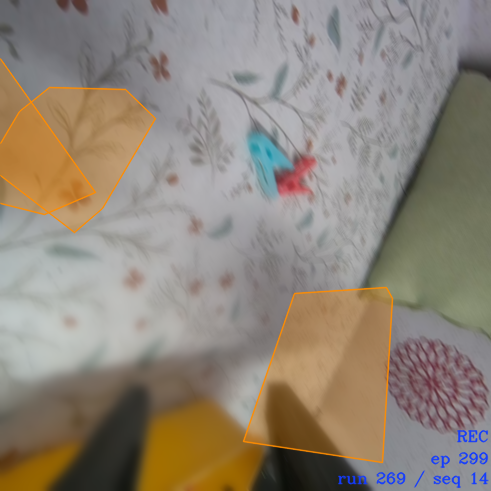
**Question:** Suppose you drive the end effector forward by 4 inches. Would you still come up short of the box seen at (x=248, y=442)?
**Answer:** No

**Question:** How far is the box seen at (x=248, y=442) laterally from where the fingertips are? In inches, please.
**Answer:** Right 1.2 inches

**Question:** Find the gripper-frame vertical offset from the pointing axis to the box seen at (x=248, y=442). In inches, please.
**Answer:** Down 6.2 inches

